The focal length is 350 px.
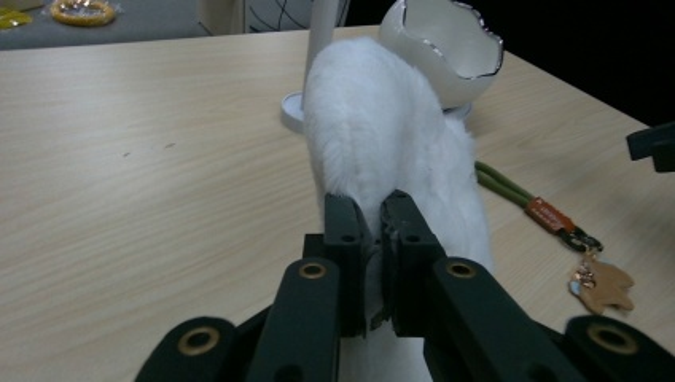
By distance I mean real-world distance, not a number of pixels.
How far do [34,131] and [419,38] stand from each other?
0.33 metres

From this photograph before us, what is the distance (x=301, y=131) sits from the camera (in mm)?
335

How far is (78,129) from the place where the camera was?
0.28 m

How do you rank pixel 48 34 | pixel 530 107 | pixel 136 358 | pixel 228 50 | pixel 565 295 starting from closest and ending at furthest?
pixel 136 358
pixel 565 295
pixel 228 50
pixel 530 107
pixel 48 34

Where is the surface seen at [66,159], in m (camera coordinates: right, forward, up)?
(-0.203, 0.256, 0.023)

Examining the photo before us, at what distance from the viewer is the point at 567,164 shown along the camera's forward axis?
1.291 feet

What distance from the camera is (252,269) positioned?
0.22 m

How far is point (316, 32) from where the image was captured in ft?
0.95

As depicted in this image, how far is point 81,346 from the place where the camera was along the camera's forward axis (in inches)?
6.74

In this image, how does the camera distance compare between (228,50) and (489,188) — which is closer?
(489,188)

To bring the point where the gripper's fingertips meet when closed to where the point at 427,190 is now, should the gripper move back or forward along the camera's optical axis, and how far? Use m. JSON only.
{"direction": "forward", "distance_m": 0.043}

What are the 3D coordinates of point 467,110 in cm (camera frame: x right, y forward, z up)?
(15.3, 40.7, 9.5)

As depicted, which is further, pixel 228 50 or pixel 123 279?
pixel 228 50

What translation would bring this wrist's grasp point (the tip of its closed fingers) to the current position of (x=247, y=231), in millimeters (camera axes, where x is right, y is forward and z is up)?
(-72, 128, -21)

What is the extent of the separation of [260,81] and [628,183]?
43.4 centimetres

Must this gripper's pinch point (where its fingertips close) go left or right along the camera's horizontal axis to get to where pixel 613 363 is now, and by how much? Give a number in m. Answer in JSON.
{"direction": "right", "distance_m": 0.029}

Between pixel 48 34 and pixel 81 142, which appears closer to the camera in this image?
pixel 81 142

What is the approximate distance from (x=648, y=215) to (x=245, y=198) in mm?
398

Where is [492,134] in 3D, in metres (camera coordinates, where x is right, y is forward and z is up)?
(0.185, 0.410, 0.068)

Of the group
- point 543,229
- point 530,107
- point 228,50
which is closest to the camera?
point 543,229

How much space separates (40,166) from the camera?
24.6cm

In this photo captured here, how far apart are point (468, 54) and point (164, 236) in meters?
0.33

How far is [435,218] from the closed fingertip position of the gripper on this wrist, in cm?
5.0

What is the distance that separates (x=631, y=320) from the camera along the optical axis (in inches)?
9.89

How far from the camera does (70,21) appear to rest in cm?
172.4

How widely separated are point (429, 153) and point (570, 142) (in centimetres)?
37.0

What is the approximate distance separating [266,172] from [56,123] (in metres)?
0.18
